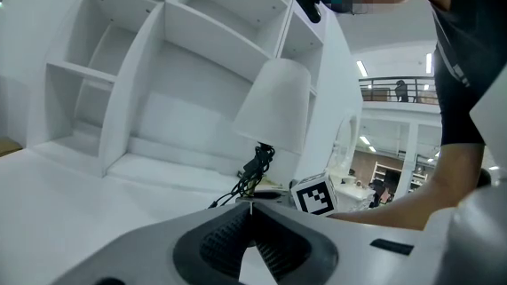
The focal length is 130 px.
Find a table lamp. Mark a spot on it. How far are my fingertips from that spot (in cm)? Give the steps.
Where the fingertips would meet: at (259, 199), depth ≈ 11.0 cm
Table lamp: at (272, 115), depth ≈ 21.9 cm
Ahead = object depth - fingertip depth = 21.9 - 11.0 = 10.9 cm
Right of the fingertips ≈ 2.8 cm
Down from the fingertips ≈ -9.0 cm
Total distance = √(ahead² + right² + down²) = √(10.9² + 2.8² + (-9.0)²) = 14.4 cm
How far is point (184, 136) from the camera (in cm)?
55.3
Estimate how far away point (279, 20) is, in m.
0.465
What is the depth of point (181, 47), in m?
0.480
